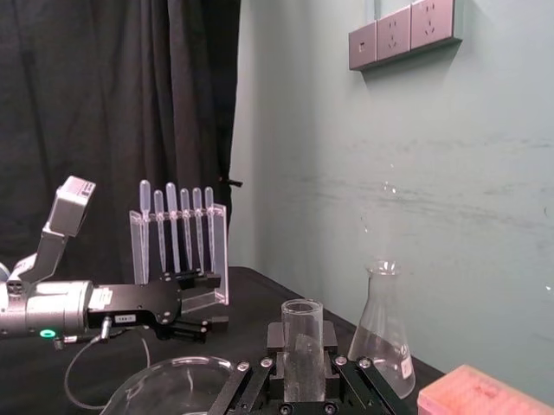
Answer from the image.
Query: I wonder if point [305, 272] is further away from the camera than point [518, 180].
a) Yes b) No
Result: a)
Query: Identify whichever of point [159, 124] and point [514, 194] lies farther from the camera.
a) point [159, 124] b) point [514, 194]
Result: a)
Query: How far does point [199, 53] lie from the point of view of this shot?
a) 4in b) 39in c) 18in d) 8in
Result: b)
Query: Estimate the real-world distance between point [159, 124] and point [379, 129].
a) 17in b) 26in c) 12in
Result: b)
